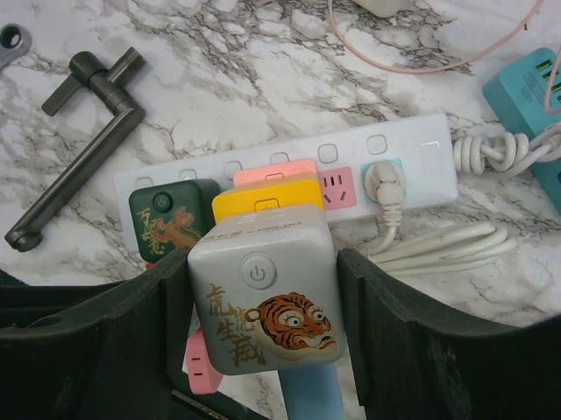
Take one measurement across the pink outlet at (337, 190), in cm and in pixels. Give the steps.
Real size ≈ 3.3 cm
Edge pixels: (334, 170), (340, 208)
Apparent size = √((340 − 334)² + (208 − 170)²) = 38 px
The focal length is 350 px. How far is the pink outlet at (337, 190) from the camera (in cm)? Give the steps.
Distance = focal length × real size / apparent size = 350 × 3.3 / 38 = 30.4 cm
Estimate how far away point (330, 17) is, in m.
0.337
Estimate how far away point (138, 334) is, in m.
0.087
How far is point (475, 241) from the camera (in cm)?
25.1
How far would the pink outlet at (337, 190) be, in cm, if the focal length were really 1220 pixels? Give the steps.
Distance = focal length × real size / apparent size = 1220 × 3.3 / 38 = 105.9 cm
